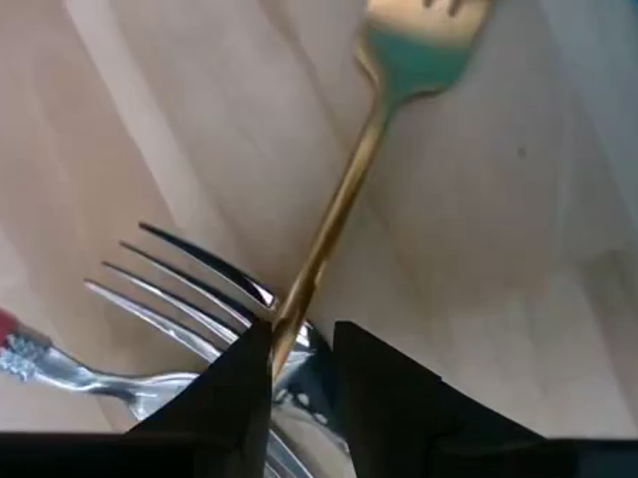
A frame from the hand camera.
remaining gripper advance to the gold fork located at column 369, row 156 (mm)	11
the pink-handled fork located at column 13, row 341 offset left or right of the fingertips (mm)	63 left
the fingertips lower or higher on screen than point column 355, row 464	higher
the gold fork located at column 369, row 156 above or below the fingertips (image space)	above
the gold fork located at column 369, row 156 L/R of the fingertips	right
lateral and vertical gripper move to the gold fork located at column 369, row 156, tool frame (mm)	15 right and 42 up
